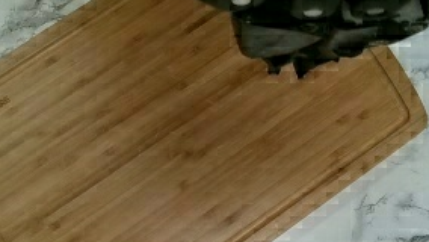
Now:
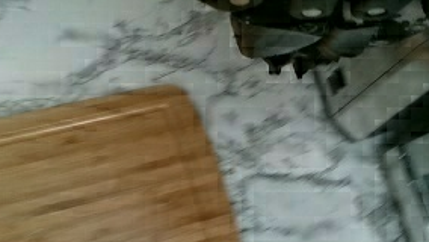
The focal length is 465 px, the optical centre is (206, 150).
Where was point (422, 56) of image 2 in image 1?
out of view
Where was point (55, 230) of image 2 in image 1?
[203, 41]
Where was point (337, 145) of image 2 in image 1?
out of view
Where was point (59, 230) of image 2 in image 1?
[206, 40]
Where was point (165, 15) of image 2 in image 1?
out of view
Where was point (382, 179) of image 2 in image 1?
out of view
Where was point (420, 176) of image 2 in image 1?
out of view
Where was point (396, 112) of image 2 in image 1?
out of view
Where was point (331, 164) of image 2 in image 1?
out of view
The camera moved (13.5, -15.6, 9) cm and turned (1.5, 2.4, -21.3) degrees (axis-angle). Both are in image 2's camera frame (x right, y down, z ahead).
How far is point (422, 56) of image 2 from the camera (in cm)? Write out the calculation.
Same point in image 1: out of view, so can't triangulate
Estimated depth: about 28.6 cm
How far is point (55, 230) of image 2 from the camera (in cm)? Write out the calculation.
Same point in image 1: (203, 41)
Lens distortion: small
Corrected for the turn = (203, 41) rotated by (-1.5, -2.4, 21.3) degrees = (221, 56)
Disparity in y = 56 - 230 = -174 px
Pixels from centre = 56 - 150 = -94 px
Depth = (focal length * move down - pixels from centre * move ahead) / disparity = (465 * (-15.6) - (-94) * 9) / (-174) = (-7254 - (-846)) / (-174) = -6408 / (-174) = 36.8 cm
